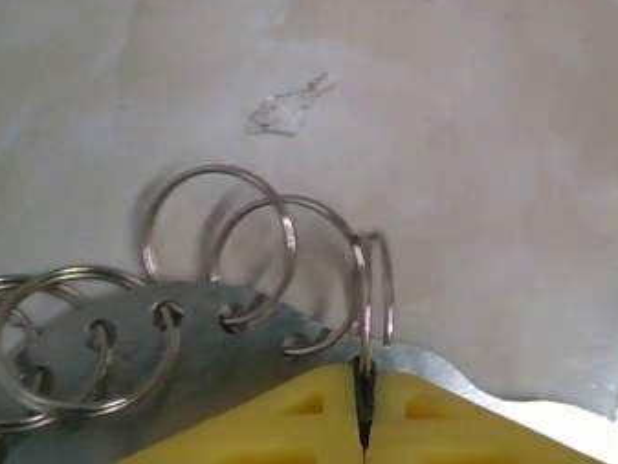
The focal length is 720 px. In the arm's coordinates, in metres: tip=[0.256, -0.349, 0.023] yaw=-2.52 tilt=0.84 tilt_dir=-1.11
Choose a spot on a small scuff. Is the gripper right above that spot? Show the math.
Small scuff: at (281, 114)
Where the gripper would land: (353, 411)
Gap right in the picture ~ -0.012 m
Gap up in the picture ~ 0.045 m
Picture right, in the arm's axes = (cos(yaw), sin(yaw)) = (cos(-2.52), sin(-2.52)) = (-0.813, -0.582)
Picture up, in the arm's axes = (-sin(yaw), cos(yaw)) = (0.582, -0.813)
Move = gap right * picture right + gap up * picture up = -0.012 * (-0.813, -0.582) + 0.045 * (0.582, -0.813) = (0.036, -0.030) m
Goal = tip + move = (0.256, -0.349) + (0.036, -0.030) = (0.292, -0.379) m
Length of the move = sqrt(0.036**2 + (-0.030)**2) = 0.047 m
Lined up (within 0.02 m)? 0.047 >= 0.02, so no
